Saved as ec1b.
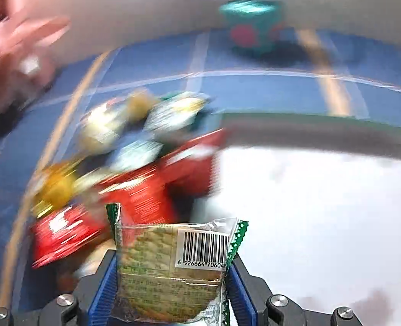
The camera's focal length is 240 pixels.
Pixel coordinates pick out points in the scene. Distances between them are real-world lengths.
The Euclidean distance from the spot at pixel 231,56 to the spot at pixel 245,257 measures 31 cm.
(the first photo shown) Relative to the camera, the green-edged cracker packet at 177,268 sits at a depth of 10 cm.
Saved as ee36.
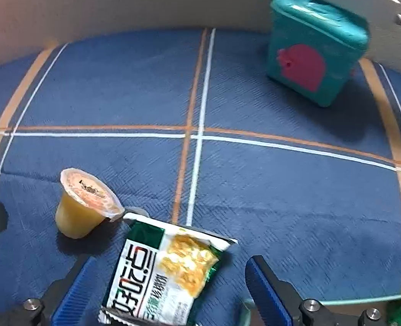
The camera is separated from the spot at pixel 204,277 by 12 cm.
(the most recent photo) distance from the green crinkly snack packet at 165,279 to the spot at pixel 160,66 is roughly 19 cm
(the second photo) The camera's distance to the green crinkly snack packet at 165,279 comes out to 11 cm.
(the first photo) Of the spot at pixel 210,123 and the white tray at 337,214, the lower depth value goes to the white tray at 337,214.
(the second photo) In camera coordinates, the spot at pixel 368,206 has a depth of 15 cm.
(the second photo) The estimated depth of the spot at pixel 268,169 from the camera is 17 cm.
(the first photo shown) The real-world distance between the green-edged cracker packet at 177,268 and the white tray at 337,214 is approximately 18 cm.
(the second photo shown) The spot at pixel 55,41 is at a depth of 26 cm.
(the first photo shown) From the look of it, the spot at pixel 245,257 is 20 cm from the camera.
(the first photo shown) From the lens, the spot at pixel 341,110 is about 26 cm away.
